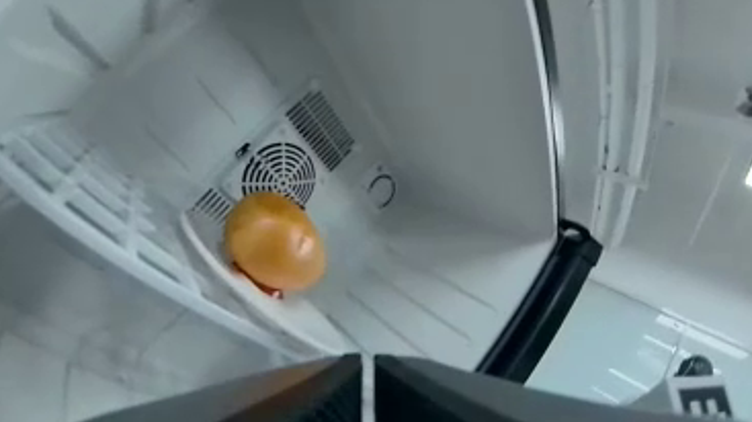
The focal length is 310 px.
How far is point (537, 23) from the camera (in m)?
0.159
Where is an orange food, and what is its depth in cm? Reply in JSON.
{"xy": [275, 242], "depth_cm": 19.1}
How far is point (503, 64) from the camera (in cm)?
19.1
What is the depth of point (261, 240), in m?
0.188
